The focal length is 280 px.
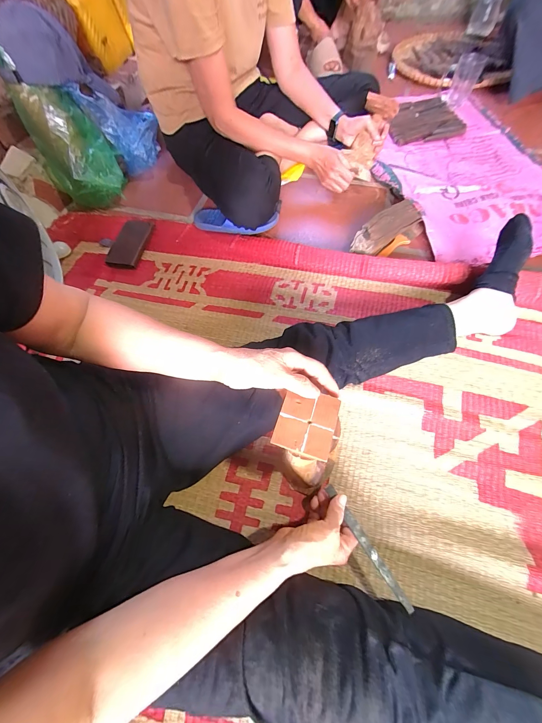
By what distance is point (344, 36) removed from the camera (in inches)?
45.33

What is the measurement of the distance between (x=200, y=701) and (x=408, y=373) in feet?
1.71

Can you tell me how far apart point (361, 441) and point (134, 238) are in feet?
2.35

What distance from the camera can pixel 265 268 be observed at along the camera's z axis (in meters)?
0.68

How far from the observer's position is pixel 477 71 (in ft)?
2.84

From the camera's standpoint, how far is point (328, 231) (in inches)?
28.78

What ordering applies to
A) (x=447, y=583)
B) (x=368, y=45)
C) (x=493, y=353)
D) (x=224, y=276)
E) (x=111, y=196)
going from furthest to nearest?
(x=368, y=45)
(x=111, y=196)
(x=224, y=276)
(x=493, y=353)
(x=447, y=583)

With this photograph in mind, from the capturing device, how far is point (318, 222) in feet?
2.46

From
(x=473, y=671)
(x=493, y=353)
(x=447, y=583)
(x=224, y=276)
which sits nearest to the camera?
(x=473, y=671)

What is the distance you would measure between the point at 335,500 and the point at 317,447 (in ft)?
0.40

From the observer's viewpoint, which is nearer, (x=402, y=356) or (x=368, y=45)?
(x=402, y=356)

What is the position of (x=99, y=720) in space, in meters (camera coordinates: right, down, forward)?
(-0.132, 0.277, 0.218)

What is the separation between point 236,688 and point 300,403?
0.936 feet

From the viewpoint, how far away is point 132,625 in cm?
25.9

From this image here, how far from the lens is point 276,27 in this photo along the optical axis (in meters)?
0.69

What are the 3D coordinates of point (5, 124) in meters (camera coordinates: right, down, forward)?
(-0.654, -0.584, 0.694)

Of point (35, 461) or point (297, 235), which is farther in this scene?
point (297, 235)

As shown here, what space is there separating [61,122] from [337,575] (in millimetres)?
1024

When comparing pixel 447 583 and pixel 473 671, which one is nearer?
pixel 473 671

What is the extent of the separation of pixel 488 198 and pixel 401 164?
0.27 m

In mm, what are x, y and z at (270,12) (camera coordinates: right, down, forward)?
(-2, -826, 667)

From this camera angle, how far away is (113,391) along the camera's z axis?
0.39 metres

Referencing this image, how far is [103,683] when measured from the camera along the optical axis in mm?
226
